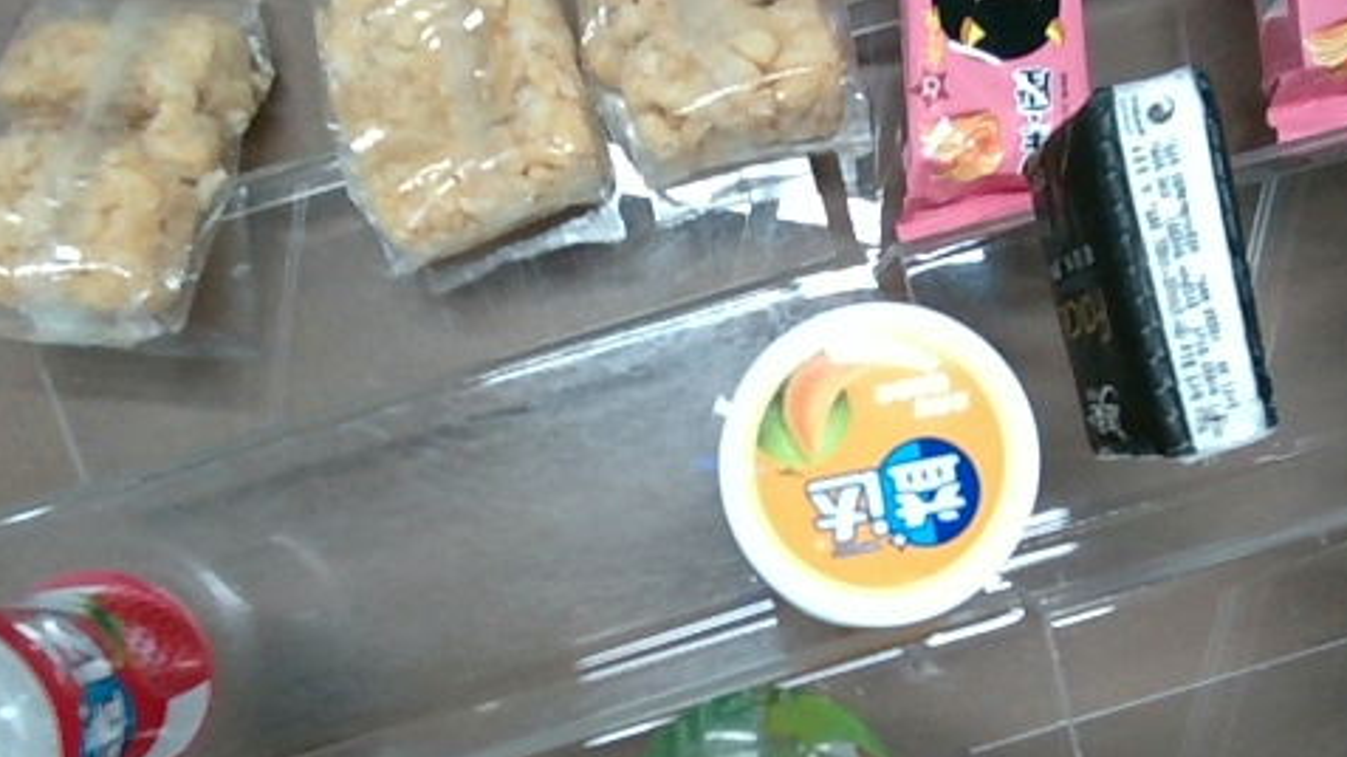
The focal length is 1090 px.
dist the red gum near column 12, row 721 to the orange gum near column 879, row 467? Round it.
Around 15 cm
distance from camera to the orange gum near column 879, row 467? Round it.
Around 18 cm
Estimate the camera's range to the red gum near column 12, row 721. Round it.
Around 18 cm
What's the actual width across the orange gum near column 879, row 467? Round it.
Around 5 cm
